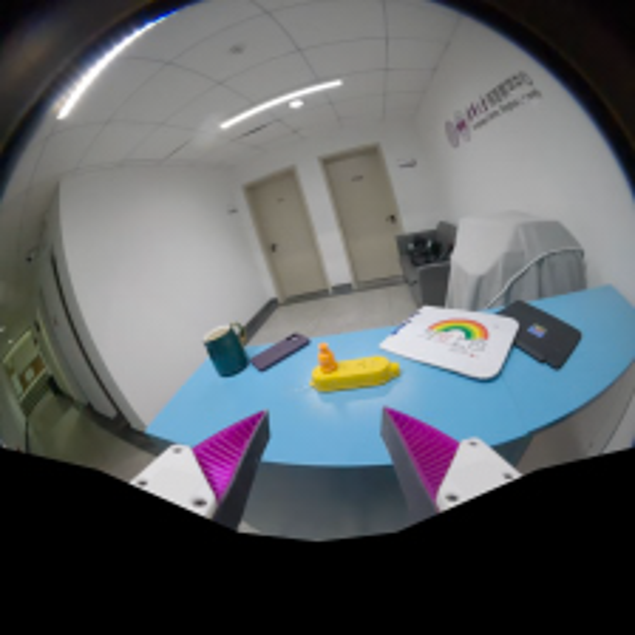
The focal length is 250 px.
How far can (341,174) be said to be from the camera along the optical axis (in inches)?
124.96

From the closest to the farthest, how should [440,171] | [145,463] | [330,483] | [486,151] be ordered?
[330,483] < [486,151] < [145,463] < [440,171]

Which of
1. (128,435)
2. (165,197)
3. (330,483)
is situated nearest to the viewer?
(330,483)

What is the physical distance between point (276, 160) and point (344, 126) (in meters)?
1.156

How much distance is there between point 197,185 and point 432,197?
3.227m

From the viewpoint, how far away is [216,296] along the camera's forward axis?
2872 mm

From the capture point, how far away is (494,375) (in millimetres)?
356

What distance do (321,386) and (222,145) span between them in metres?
3.160

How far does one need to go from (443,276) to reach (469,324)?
1.298m

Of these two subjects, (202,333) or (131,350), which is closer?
(131,350)

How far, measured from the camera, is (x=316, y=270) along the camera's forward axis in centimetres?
387.5

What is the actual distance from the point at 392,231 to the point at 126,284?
11.104 ft

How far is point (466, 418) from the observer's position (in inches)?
12.05

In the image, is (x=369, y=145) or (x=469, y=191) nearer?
(x=469, y=191)

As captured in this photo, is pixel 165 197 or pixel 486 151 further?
pixel 165 197

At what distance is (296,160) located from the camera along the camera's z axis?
123.77 inches

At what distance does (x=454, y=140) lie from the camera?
1.653m

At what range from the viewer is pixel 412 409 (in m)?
0.367

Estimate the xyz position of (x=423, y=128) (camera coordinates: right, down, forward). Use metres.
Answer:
(1.386, -2.463, 2.296)

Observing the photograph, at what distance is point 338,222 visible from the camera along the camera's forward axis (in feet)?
11.218

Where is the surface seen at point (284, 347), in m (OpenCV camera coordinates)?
(-0.091, 0.083, 0.674)

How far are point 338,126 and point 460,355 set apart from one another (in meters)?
3.537

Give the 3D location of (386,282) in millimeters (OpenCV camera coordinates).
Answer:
(1032, -521, 3604)
